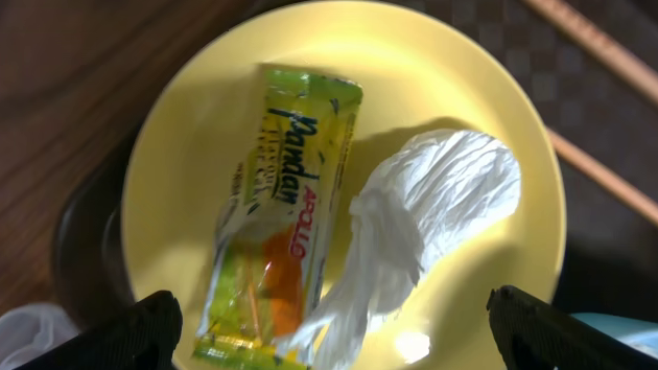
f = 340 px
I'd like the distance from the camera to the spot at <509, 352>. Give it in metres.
0.081 m.

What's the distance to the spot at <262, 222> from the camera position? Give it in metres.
0.142 m.

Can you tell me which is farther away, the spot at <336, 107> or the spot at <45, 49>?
The spot at <45, 49>.

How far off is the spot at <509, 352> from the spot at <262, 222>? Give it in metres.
0.098 m.

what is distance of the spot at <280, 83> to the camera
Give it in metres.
0.145 m.

